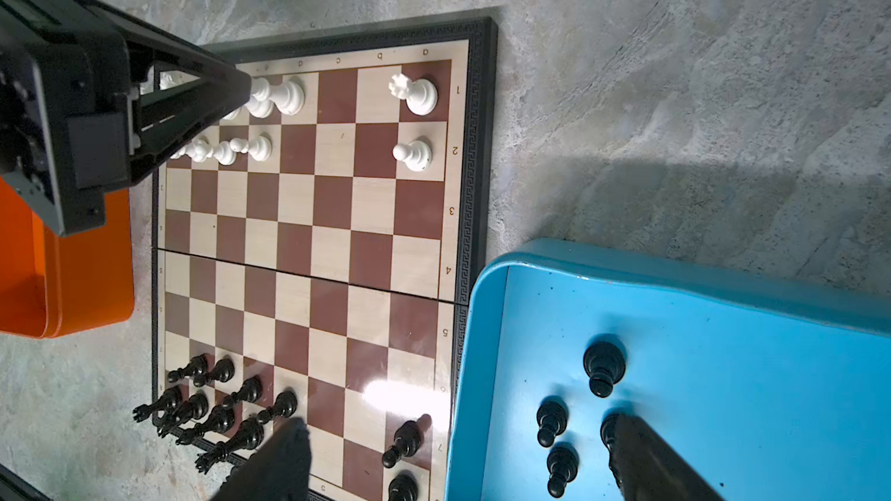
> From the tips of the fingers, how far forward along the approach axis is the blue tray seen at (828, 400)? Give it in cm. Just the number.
5.0
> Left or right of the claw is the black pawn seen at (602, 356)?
right
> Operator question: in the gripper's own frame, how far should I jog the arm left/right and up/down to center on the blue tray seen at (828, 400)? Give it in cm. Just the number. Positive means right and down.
[15.4, 5.1]
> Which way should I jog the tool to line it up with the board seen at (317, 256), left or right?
left
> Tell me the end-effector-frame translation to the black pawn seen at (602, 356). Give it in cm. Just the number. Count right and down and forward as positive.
[6.9, 5.4, 7.7]
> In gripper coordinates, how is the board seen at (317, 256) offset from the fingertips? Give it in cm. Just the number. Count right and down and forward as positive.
[-8.9, 5.1, 15.6]
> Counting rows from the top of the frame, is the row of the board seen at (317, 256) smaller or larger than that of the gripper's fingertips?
smaller
